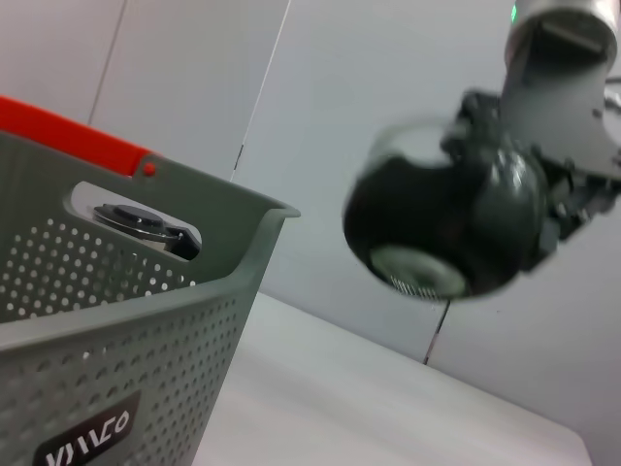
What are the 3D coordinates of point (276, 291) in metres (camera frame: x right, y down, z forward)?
(-0.044, 0.086, 0.924)

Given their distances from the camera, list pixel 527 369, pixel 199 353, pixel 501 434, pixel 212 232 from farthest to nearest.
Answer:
pixel 527 369
pixel 501 434
pixel 212 232
pixel 199 353

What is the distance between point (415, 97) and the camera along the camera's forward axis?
0.850m

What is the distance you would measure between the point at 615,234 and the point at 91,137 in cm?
65.7

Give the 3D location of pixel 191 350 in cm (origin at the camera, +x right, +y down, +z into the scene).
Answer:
(-5.3, 5.4, 27.9)

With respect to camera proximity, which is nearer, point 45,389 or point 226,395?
point 45,389

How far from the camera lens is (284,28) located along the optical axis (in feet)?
2.986

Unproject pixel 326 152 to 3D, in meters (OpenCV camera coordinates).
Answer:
(0.034, -0.127, 0.894)

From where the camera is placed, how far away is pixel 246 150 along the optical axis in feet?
3.072

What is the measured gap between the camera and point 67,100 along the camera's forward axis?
21.35 inches

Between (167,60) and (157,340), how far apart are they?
1.632 ft

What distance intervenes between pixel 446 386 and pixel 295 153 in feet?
1.325

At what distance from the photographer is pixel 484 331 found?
2.708 feet

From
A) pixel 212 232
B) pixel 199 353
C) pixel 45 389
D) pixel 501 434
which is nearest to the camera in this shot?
pixel 45 389

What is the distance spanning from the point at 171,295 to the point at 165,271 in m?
0.183

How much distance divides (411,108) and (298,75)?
183 millimetres

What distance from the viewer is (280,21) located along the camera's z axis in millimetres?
902

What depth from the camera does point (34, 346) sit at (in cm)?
16.1

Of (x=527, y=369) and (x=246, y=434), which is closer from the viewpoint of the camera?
(x=246, y=434)

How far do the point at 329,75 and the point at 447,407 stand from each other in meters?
0.500

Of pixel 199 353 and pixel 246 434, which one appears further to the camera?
pixel 246 434

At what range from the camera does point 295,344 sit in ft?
2.396

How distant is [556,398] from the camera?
79.7 cm
